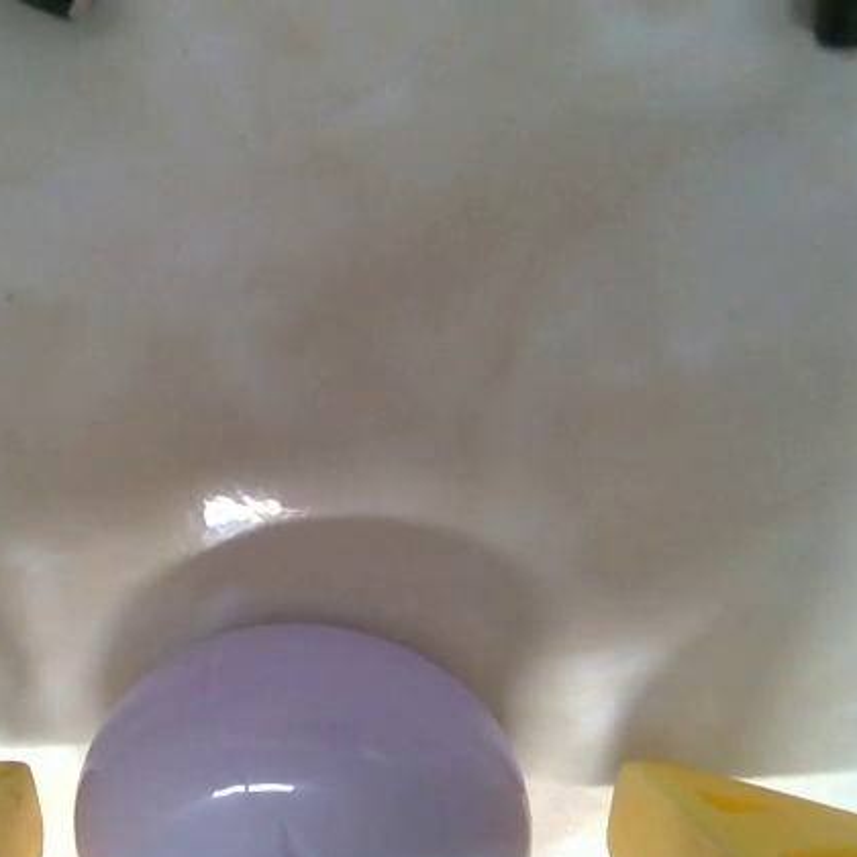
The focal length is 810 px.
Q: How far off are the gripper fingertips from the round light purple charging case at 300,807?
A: Approx. 0.7in.
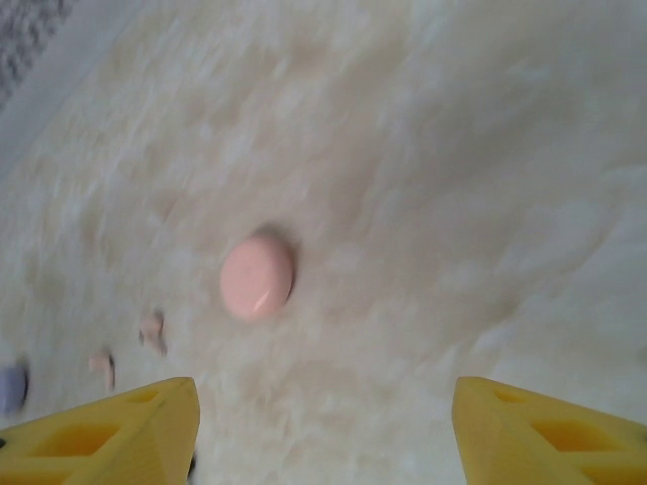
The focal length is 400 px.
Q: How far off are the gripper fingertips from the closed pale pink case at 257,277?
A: Approx. 5.3in.
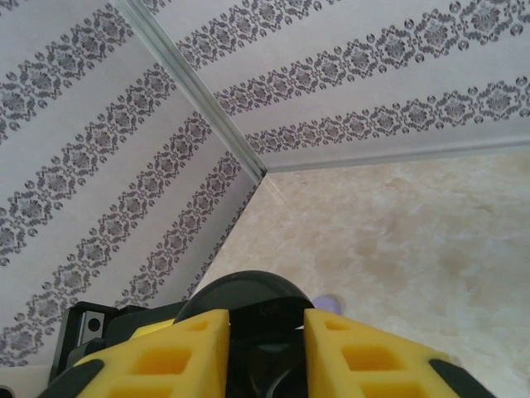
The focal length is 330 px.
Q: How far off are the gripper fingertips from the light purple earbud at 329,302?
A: Approx. 17.0in.
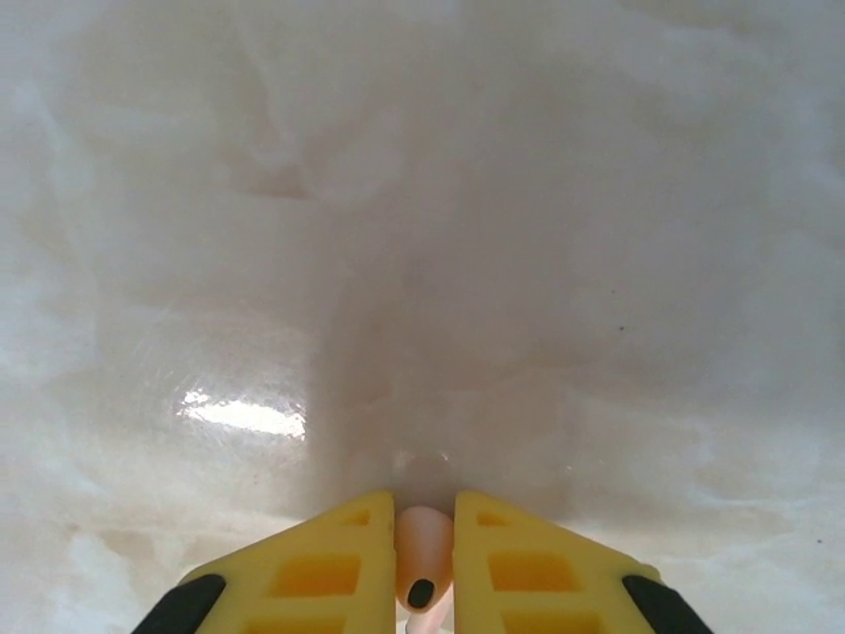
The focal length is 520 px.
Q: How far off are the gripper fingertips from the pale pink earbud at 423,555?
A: Approx. 0.3in.
